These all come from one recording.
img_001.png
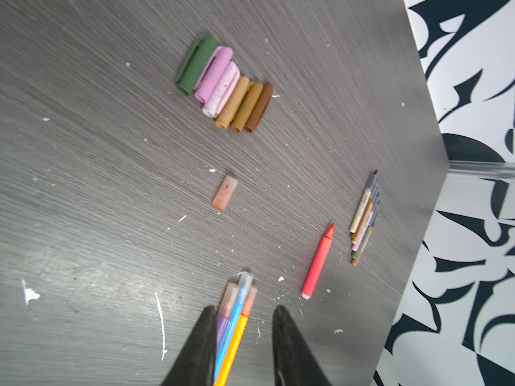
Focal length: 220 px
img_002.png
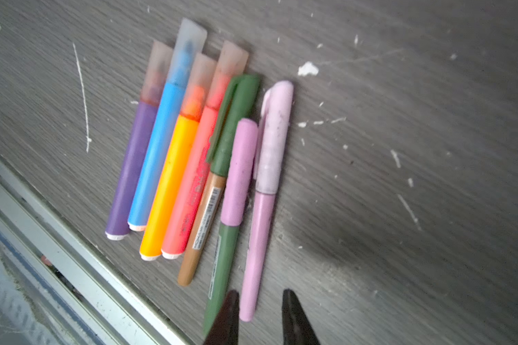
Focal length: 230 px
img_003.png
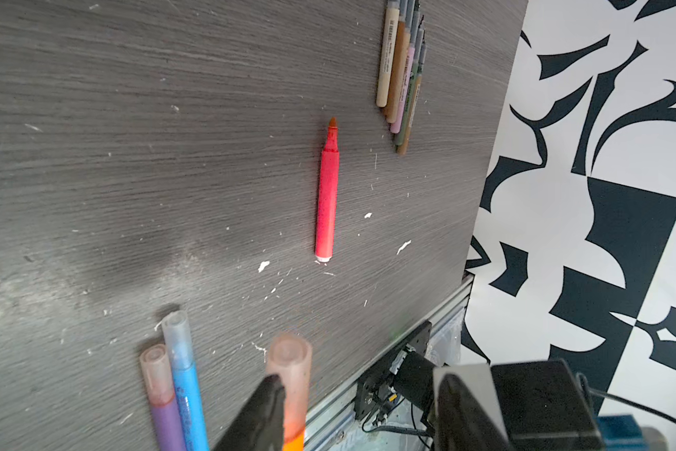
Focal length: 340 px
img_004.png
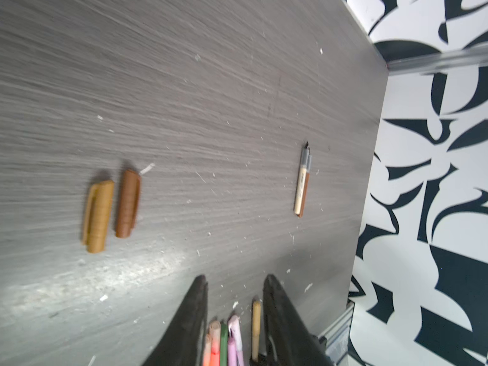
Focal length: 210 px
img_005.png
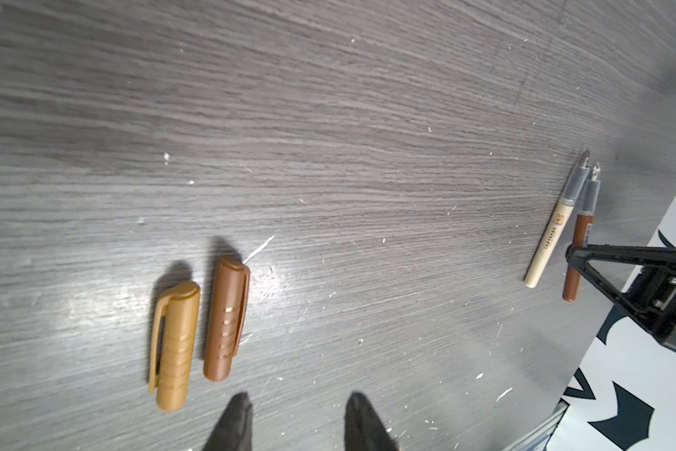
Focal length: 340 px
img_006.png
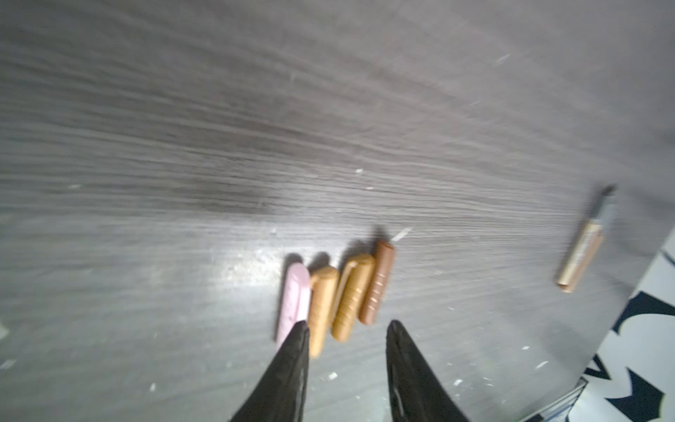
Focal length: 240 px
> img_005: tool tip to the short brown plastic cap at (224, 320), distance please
62 millimetres.
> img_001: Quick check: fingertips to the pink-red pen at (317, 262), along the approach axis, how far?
215 millimetres.
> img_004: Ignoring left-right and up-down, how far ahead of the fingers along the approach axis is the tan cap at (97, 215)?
79 millimetres.
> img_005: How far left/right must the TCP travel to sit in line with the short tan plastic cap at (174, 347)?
49 millimetres to the left.
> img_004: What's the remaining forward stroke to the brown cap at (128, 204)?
94 millimetres.
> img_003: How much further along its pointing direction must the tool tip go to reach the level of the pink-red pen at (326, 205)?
202 millimetres.
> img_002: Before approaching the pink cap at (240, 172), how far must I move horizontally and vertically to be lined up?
16 millimetres to the left, then 30 millimetres up.
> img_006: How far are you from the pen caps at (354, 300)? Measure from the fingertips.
56 millimetres.
